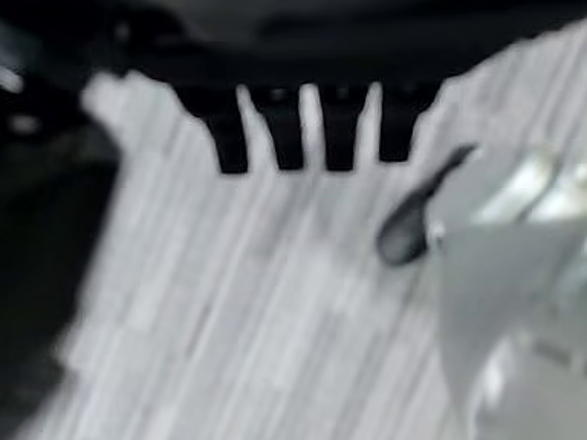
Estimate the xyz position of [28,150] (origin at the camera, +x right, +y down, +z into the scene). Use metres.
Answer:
(-0.046, -0.013, 0.086)

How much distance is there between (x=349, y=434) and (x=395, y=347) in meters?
0.149

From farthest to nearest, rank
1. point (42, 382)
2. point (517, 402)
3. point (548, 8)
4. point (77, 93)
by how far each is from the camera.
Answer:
1. point (517, 402)
2. point (42, 382)
3. point (77, 93)
4. point (548, 8)

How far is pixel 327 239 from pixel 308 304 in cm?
9.8

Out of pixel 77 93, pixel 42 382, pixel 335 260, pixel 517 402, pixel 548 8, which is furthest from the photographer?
pixel 335 260

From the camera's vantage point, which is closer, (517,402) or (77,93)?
(77,93)

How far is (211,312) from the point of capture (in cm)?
66.0

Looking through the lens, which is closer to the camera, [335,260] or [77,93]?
[77,93]

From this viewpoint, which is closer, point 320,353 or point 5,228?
point 5,228

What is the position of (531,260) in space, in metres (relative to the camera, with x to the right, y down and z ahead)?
(0.101, 0.017, 0.193)

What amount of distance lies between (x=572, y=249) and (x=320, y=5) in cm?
16.8

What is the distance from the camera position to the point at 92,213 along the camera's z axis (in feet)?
0.334

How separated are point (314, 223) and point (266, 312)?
14.2 centimetres

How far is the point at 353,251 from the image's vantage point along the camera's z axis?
0.622 m

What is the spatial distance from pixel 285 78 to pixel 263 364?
25.75 inches

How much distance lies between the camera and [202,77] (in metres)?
0.062

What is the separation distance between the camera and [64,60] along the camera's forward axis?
0.203 feet

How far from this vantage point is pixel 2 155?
0.276 ft

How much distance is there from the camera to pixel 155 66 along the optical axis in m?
0.067

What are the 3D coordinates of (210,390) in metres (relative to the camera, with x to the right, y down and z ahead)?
(-0.114, 0.236, 0.692)

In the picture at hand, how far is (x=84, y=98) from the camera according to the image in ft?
0.274

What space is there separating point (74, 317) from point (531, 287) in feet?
0.527

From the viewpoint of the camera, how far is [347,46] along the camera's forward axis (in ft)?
0.171
